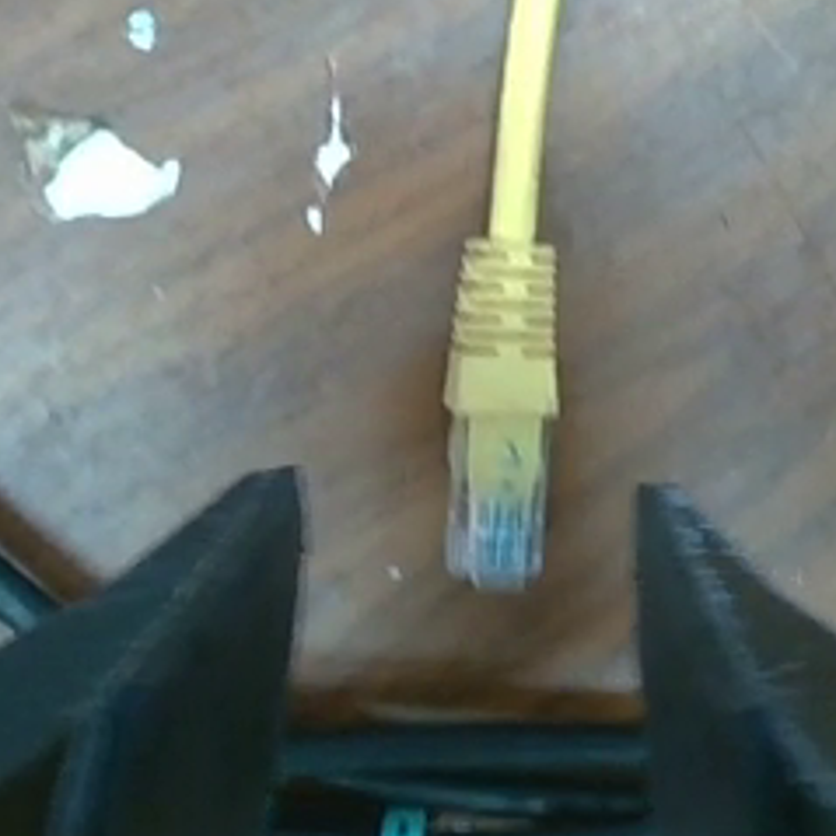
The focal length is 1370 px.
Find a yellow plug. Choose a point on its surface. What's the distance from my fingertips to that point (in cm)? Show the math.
Where the fingertips would meet: pixel (464, 509), depth ≈ 14.8 cm
Yellow plug: pixel (505, 288), depth ≈ 17.4 cm
Forward = object depth - fingertip depth = 17.4 - 14.8 = 2.6 cm
Right of the fingertips ≈ 0.4 cm
Down from the fingertips ≈ -2.4 cm
Total distance = √(forward² + right² + down²) = √(2.6² + 0.4² + (-2.4)²) = 3.6 cm
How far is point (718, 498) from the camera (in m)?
0.187
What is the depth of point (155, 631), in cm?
9.8
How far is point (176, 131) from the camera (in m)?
0.180
